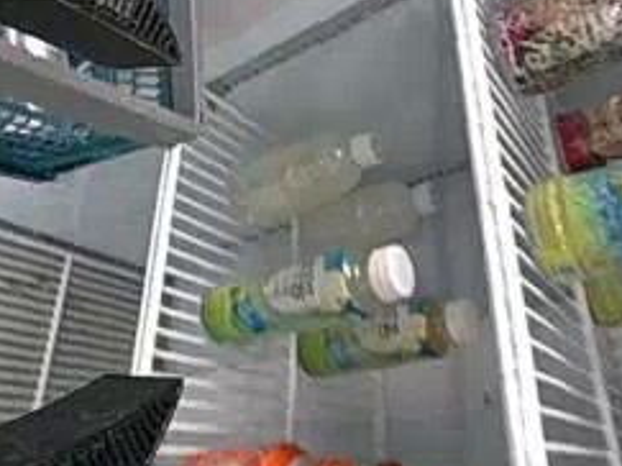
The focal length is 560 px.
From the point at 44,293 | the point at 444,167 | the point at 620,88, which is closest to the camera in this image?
the point at 620,88

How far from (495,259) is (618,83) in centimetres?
37.5

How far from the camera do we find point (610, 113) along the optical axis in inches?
17.44

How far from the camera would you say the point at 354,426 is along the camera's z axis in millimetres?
640

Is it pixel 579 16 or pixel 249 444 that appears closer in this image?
pixel 579 16

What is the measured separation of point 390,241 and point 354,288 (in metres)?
0.177

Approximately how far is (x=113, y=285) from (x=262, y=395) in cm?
52.3

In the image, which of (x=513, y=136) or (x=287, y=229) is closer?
(x=513, y=136)

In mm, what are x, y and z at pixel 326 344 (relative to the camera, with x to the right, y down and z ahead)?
(16, 106, 536)

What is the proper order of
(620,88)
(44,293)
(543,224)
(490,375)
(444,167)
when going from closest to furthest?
1. (543,224)
2. (620,88)
3. (490,375)
4. (444,167)
5. (44,293)

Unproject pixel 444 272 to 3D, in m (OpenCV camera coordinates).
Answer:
(0.162, 0.048, 0.664)

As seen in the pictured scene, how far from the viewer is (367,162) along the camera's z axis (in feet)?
1.561

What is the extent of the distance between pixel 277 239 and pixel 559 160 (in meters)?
0.295

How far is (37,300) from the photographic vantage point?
0.870m

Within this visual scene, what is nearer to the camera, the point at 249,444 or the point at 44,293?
the point at 249,444

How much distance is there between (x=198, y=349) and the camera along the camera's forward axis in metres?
0.501

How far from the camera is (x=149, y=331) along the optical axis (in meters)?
0.435

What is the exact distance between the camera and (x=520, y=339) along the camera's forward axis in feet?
0.811

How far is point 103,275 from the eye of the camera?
957 mm

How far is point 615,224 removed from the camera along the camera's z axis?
0.932 ft

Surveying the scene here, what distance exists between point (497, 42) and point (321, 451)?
460 mm

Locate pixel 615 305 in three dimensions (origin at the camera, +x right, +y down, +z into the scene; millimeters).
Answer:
(226, 55, 390)

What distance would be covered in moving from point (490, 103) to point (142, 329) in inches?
11.81
